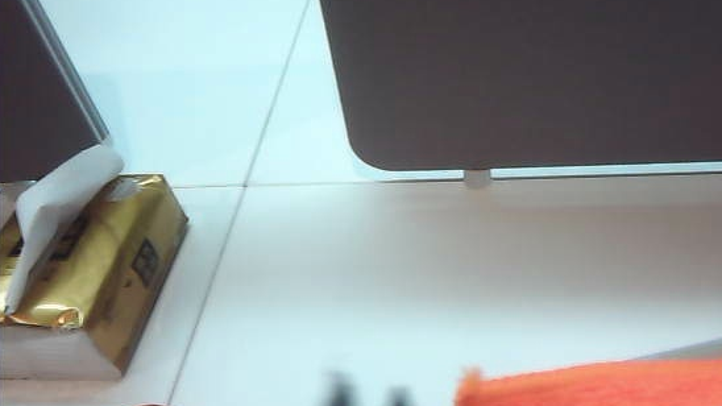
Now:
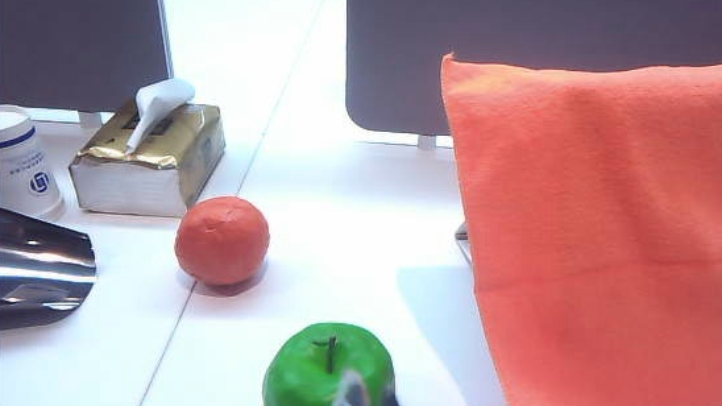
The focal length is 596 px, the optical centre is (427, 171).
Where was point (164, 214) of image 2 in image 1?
[86, 377]
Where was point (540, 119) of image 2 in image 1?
out of view
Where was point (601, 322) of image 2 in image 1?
out of view
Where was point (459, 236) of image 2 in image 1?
hidden
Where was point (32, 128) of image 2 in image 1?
out of view
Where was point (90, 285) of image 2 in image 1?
out of view
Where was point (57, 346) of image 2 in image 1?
out of view
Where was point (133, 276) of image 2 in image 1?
out of view
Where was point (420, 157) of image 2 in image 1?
[469, 205]
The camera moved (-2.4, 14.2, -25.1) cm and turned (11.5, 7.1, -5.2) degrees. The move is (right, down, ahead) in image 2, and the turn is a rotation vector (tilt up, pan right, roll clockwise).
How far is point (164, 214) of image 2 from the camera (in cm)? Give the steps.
Match in image 1: (86, 377)
Lens distortion: small
With the camera's turn undone = (86, 377) rotated by (-11.5, -7.1, 5.2) degrees = (-89, 507)
Disparity in y = 507 - 214 = 293 px
Pixels from centre = 507 - 171 = 336 px
Depth = (focal length * move down - pixels from centre * move ahead) / disparity = (596 * 14.2 - 336 * (-25.1)) / 293 = (8463.2 - (-8433.6)) / 293 = 16896.8 / 293 = 57.7 cm
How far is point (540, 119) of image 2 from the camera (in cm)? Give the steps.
Match in image 1: out of view, so can't triangulate
Estimated depth ~ 35.5 cm
